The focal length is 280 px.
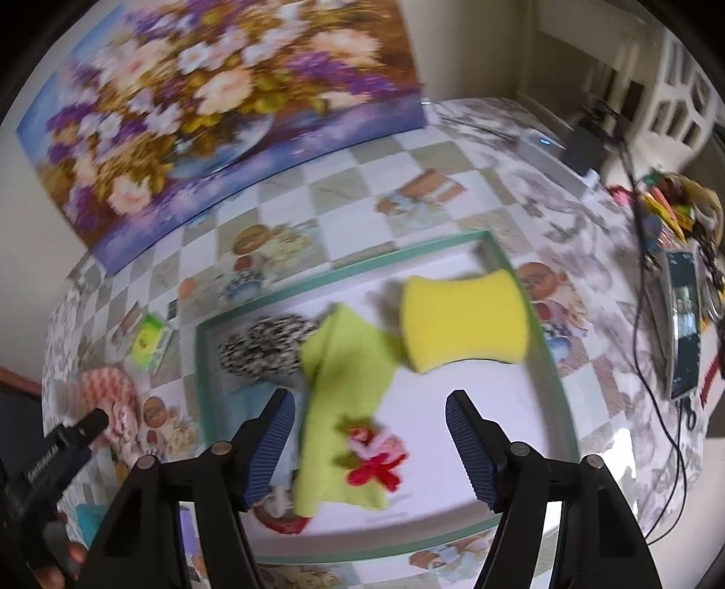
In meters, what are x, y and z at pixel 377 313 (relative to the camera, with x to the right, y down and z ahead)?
(0.008, -0.004, 0.242)

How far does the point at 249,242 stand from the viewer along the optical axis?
298 millimetres

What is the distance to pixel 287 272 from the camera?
0.274 m

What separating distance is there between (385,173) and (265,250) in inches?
6.51

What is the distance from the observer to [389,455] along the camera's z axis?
0.181 meters

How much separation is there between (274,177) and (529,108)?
0.457m

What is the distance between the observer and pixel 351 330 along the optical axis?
227mm

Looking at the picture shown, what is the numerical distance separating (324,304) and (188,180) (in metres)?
0.279

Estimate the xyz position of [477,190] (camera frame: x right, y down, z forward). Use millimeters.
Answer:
(124, -145, 273)

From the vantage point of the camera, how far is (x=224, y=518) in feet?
0.152

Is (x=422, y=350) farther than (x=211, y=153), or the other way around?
(x=211, y=153)

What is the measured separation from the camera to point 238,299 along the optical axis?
0.900 ft

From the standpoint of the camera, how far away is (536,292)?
0.228 metres

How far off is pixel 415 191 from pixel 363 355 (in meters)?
0.188

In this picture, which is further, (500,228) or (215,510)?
(500,228)

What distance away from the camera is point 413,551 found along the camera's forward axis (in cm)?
14.9

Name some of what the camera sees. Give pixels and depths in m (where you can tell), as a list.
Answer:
- yellow sponge (464, 324): 0.197 m
- lime green cloth (346, 385): 0.214 m
- flower painting (217, 104): 0.230 m
- green-rimmed white tray (503, 258): 0.214 m
- phone (683, 317)
- power strip (550, 153): 0.249 m

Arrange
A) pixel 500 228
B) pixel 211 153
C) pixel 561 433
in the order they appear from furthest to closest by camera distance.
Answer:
pixel 211 153, pixel 500 228, pixel 561 433
